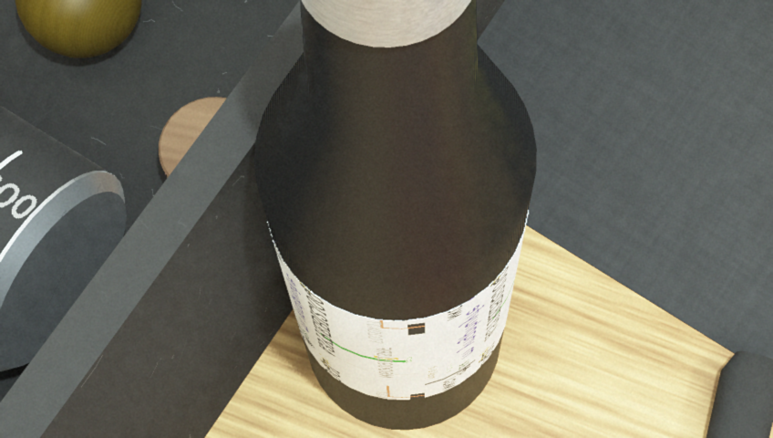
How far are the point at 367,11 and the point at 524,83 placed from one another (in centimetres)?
24.9

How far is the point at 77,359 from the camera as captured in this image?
0.292 metres

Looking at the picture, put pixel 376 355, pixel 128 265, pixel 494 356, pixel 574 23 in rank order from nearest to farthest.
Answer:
pixel 128 265
pixel 376 355
pixel 494 356
pixel 574 23

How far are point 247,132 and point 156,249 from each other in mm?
34

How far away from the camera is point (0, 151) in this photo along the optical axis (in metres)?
0.370

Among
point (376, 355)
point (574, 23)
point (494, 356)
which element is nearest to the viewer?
point (376, 355)

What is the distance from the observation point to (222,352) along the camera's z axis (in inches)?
14.79

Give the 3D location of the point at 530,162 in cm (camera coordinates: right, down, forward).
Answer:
(3.0, -1.2, 28.2)

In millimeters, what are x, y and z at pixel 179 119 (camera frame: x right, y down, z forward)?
(-64, -31, 418)

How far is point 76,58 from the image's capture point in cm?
44.9

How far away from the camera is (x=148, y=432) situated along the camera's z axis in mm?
353

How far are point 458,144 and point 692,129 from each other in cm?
20.6

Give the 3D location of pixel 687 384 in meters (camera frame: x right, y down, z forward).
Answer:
(0.091, 0.050, 0.409)

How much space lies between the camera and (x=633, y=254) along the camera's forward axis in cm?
42.4

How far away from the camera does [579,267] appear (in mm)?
423

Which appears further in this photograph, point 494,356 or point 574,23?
point 574,23

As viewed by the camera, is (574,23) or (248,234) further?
(574,23)

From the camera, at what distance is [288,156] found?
266mm

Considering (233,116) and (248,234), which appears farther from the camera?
(248,234)

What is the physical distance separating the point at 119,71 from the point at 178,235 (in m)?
0.161

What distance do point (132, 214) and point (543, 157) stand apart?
13.2 cm

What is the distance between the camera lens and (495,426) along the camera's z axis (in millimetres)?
406

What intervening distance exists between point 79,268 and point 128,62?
86 millimetres
